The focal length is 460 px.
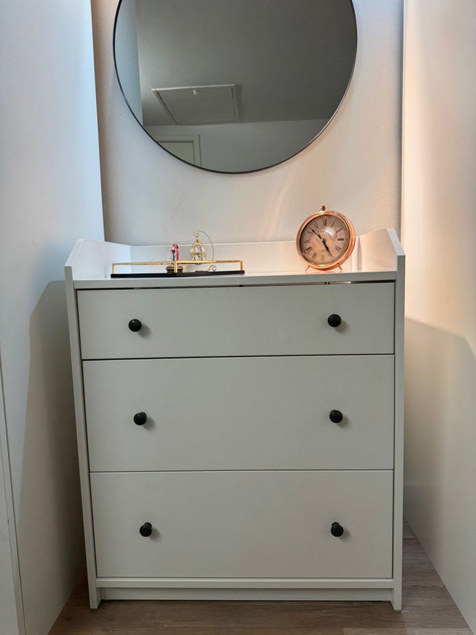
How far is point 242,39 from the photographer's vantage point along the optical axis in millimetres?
1422

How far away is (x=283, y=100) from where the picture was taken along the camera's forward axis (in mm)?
1447

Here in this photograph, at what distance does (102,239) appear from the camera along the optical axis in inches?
58.9

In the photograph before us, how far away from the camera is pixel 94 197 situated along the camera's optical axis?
1.42 metres

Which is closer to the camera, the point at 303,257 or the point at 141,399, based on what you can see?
the point at 141,399

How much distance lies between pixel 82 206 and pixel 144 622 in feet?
3.64

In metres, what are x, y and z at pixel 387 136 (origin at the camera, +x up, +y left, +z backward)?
(0.57, -0.47, -1.46)

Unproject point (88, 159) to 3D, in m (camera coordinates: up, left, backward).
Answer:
(0.48, 0.45, -1.39)

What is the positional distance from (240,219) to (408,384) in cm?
76

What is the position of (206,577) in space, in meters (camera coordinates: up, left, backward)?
(-0.64, 0.08, -1.14)

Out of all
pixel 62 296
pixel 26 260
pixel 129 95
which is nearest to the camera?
pixel 26 260

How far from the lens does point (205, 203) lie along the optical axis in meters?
1.51

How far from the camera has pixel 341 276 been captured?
103 cm

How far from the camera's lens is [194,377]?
108 cm

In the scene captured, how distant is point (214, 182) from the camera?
1506mm

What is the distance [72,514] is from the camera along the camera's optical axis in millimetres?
1257

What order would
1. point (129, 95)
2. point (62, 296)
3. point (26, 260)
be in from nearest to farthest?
point (26, 260), point (62, 296), point (129, 95)

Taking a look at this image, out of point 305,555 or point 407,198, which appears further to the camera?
point 407,198

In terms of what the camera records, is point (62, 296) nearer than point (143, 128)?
Yes

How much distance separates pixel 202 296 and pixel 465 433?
69 centimetres

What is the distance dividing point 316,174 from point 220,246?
383 millimetres

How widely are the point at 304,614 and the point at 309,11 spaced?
66.3 inches

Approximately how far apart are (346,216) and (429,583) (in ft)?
3.51
